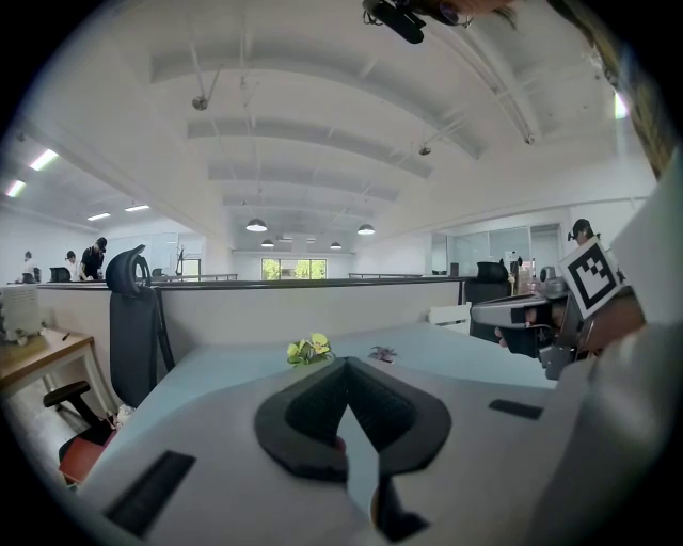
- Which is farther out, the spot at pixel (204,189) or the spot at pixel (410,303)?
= spot at pixel (204,189)
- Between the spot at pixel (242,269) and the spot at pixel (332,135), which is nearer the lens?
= spot at pixel (332,135)
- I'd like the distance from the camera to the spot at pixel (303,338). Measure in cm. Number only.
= 66
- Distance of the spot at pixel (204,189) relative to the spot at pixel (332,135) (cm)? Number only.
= 320
